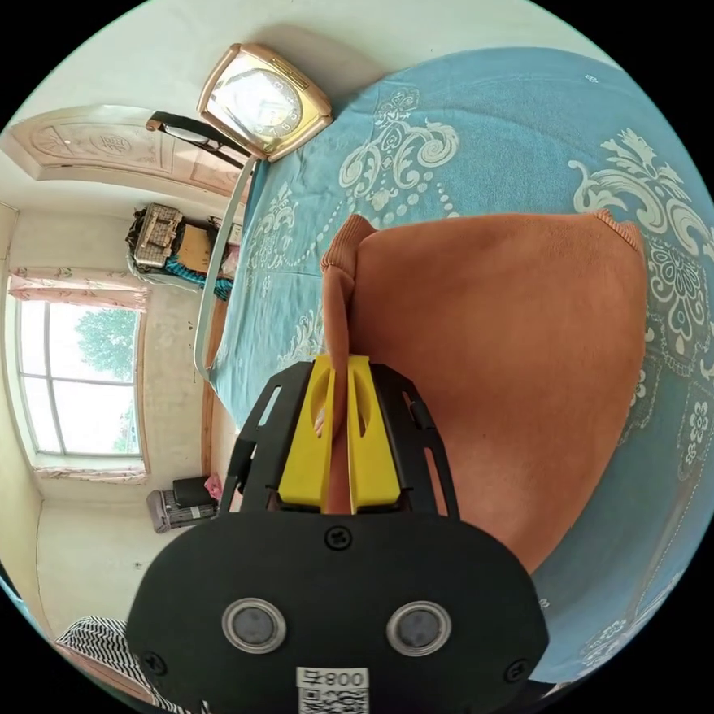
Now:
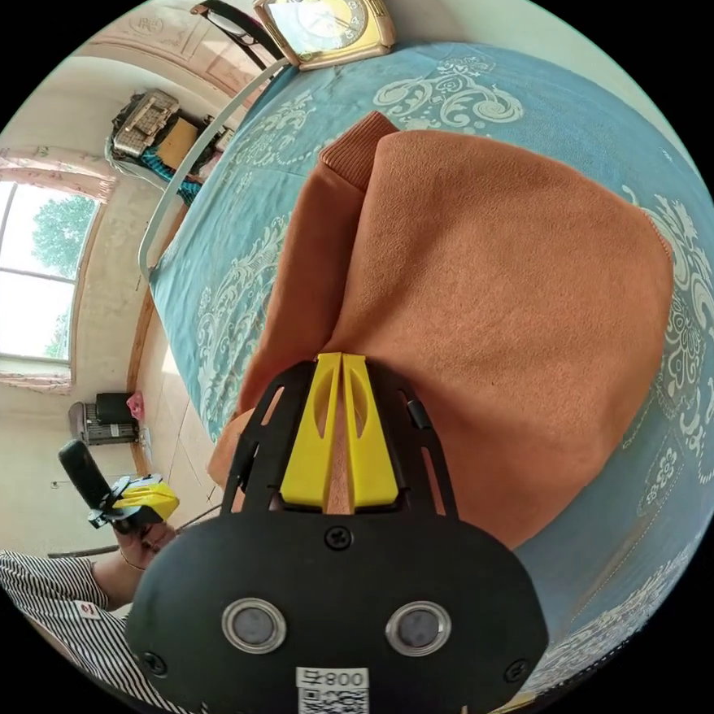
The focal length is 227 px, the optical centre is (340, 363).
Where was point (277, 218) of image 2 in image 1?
[303, 316]
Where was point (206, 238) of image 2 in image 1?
[250, 339]
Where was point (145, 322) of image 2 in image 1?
[208, 409]
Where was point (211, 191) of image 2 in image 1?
[241, 296]
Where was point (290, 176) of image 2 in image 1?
[300, 276]
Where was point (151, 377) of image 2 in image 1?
[225, 459]
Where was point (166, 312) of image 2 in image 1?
[232, 406]
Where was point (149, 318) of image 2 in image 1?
[211, 406]
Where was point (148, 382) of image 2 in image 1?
[222, 464]
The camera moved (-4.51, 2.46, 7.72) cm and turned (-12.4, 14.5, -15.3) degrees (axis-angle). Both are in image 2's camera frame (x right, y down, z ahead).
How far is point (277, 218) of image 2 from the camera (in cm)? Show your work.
Match in image 1: (303, 316)
Lens distortion: too large to triangulate
Depth ≈ 37.4 cm
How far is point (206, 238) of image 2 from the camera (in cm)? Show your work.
Match in image 1: (250, 339)
Lens distortion: too large to triangulate
Depth ≈ 52.2 cm
